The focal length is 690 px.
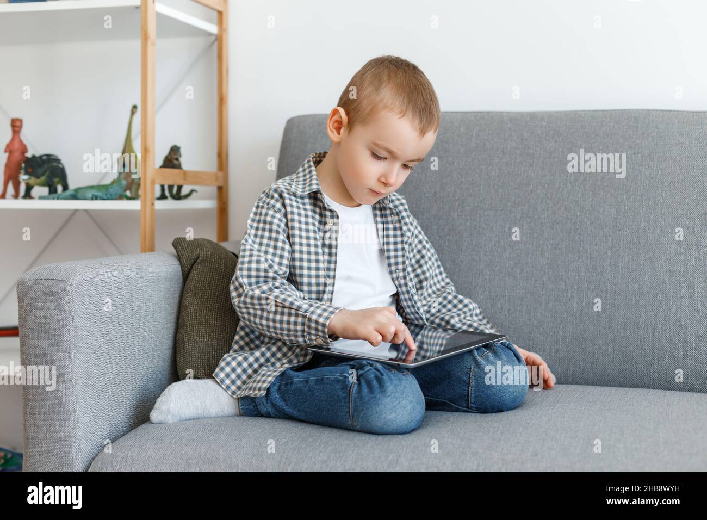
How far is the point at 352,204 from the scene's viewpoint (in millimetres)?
1261

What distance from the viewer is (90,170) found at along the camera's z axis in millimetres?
1880

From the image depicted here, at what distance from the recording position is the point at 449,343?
3.54 ft

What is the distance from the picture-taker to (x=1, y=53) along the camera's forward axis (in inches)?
74.7

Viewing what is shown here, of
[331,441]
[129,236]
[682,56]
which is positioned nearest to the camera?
[331,441]

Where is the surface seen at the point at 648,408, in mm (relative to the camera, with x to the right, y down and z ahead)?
(446, 224, 1049)

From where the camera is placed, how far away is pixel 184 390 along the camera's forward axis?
1052mm

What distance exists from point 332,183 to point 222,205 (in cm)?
62

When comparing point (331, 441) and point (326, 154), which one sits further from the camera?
point (326, 154)

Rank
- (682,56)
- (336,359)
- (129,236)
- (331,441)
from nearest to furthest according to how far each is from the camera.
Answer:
1. (331,441)
2. (336,359)
3. (682,56)
4. (129,236)

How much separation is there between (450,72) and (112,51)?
0.90 metres

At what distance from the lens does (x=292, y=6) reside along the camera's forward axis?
1718 mm

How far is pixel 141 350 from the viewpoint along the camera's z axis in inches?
43.1

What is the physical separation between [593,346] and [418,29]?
2.75ft

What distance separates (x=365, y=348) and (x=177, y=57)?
1092mm

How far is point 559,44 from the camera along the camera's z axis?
1.54 meters

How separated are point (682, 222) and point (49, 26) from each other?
60.4 inches

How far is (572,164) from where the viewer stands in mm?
1313

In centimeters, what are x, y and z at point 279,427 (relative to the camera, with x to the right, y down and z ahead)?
(-11, 24, 99)

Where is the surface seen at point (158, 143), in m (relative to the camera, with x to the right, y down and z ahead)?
(-0.51, -0.31, 1.83)

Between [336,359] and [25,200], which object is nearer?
[336,359]

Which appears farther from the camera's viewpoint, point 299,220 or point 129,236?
point 129,236
